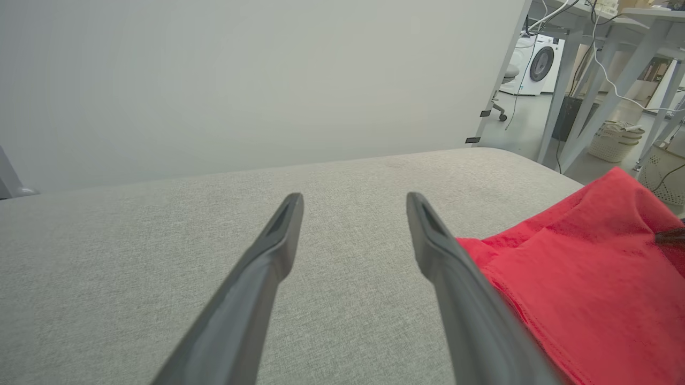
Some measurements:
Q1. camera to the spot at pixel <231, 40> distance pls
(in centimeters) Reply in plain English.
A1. Seen from the camera, the spot at pixel <231, 40> lies at a depth of 50.4 centimeters.

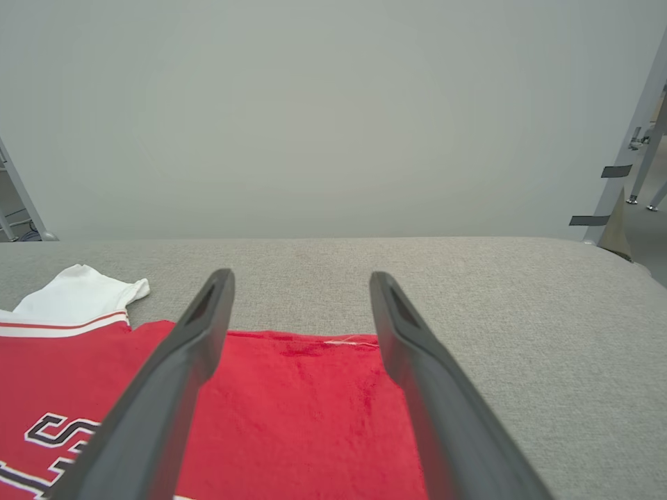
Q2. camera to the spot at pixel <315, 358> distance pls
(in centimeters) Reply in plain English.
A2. Seen from the camera, the spot at pixel <315, 358> lies at a depth of 27.8 centimeters.

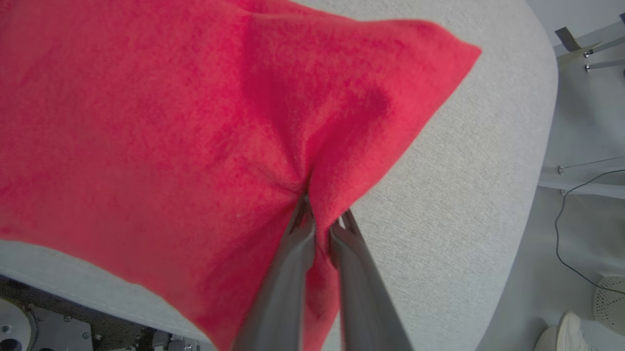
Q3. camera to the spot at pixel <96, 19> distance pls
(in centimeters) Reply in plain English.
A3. Seen from the camera, the spot at pixel <96, 19> lies at a depth of 11.6 centimeters.

